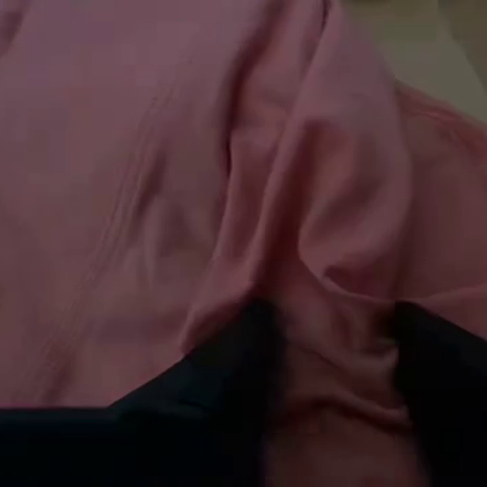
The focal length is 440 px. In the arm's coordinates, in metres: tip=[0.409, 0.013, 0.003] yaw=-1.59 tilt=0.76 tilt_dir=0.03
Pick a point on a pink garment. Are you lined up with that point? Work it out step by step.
Pink garment: pixel (186, 161)
Spot straight below the gripper: (334, 321)
Error right in the picture ≈ -0.038 m
Error up in the picture ≈ 0.040 m
Picture right, in the arm's axes = (cos(yaw), sin(yaw)) = (cos(-1.59), sin(-1.59)) = (-0.019, -1.000)
Picture up, in the arm's axes = (-sin(yaw), cos(yaw)) = (1.000, -0.019)
Move = error right * picture right + error up * picture up = -0.038 * (-0.019, -1.000) + 0.040 * (1.000, -0.019) = (0.041, 0.037) m
New position = tip + move = (0.409, 0.013) + (0.041, 0.037) = (0.450, 0.050) m
Distance to move = sqrt(0.041^2 + 0.037^2) = 0.055 m
Lined up (within 0.02 m)? 0.055 >= 0.02, so no
